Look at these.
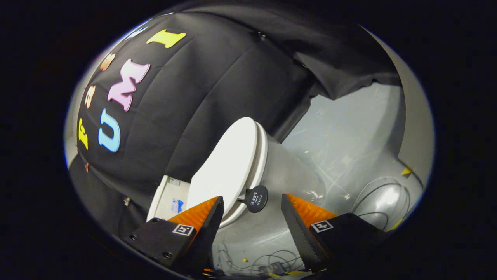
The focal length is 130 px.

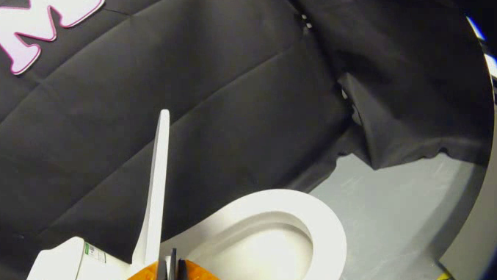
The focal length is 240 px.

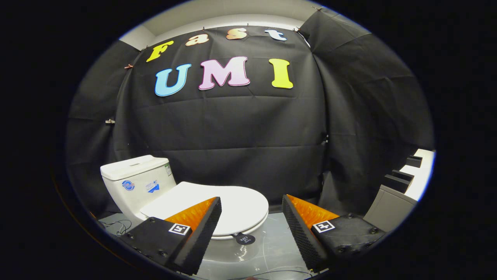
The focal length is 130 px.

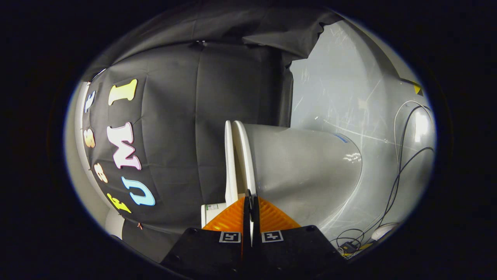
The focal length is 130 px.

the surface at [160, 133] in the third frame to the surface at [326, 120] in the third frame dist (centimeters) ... 123.2
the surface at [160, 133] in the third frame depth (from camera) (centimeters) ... 73.8
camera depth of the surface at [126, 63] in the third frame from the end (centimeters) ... 57.8
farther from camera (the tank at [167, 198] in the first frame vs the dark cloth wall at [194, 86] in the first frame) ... dark cloth wall
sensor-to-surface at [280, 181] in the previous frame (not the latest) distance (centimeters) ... 85.2
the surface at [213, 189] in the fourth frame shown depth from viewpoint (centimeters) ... 78.8
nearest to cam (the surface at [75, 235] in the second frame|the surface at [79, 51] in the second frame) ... surface at [79, 51] in the second frame
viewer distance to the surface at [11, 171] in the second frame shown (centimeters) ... 44.7
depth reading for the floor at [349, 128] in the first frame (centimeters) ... 44.8
